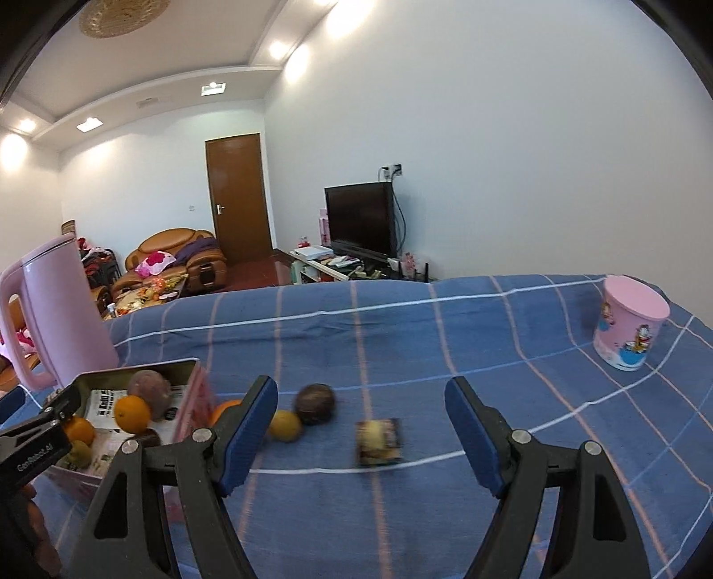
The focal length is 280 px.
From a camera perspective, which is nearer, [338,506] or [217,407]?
[338,506]

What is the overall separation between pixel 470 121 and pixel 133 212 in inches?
164.90

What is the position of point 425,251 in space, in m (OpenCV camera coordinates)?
(0.376, -0.311, 1.498)

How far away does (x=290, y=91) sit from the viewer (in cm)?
243.2

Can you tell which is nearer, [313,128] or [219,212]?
[313,128]

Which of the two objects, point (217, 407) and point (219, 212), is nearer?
point (217, 407)

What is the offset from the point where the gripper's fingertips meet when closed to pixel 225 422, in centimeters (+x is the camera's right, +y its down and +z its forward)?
(-4.5, 0.1, -5.3)

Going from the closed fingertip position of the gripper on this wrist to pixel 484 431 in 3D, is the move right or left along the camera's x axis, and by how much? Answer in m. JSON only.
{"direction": "right", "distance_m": 0.037}

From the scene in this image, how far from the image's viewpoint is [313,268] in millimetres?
2081

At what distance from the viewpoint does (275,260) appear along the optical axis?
3960 mm

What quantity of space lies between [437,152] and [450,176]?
0.16 metres

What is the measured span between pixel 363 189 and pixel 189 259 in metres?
2.38

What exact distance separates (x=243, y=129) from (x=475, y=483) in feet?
15.31

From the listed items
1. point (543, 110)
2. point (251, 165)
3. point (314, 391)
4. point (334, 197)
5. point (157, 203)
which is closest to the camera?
point (314, 391)

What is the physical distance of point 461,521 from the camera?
4.75 inches

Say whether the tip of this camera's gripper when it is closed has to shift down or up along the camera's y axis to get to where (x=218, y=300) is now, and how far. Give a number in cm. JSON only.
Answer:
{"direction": "up", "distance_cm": 4.4}

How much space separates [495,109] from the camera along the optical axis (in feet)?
2.77

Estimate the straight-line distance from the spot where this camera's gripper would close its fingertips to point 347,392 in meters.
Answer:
0.13

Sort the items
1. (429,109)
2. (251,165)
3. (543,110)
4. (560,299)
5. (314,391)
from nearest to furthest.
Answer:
1. (314,391)
2. (560,299)
3. (543,110)
4. (429,109)
5. (251,165)

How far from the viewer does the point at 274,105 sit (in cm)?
292.9

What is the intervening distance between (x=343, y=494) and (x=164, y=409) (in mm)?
187

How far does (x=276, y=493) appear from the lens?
150 millimetres

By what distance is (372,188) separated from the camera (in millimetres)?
1506

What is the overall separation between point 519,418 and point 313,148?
2.73m

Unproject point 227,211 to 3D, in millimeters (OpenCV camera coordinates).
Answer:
(-1978, -1436, 3621)

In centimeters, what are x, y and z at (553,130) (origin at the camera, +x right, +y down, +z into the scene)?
(73.9, -67.3, 67.8)

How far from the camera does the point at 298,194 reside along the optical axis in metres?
2.88
